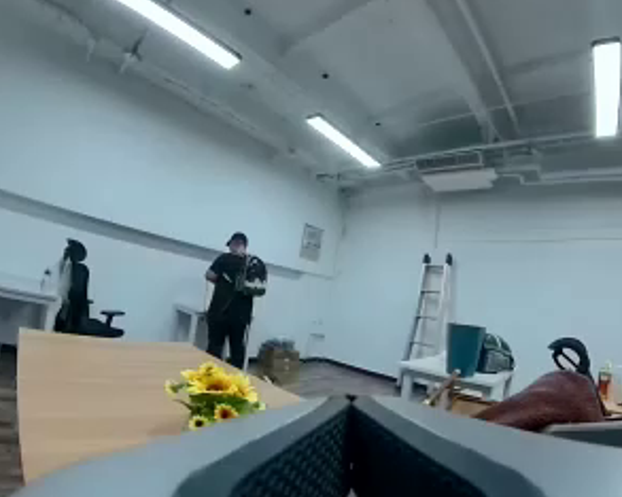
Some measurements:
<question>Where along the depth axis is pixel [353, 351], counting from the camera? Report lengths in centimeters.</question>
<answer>Close to 500.2 centimeters.</answer>
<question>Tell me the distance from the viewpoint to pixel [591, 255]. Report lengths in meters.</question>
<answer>Pixel [591, 255] sits about 3.034 meters away.</answer>
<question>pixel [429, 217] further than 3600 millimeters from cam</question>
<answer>Yes.</answer>
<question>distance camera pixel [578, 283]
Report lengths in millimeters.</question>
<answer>I'd estimate 3094 millimeters.</answer>
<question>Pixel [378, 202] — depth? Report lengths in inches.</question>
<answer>Depth: 209.0 inches.</answer>
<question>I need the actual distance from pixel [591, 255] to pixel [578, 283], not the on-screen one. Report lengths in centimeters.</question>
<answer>About 38.1 centimeters apart.</answer>
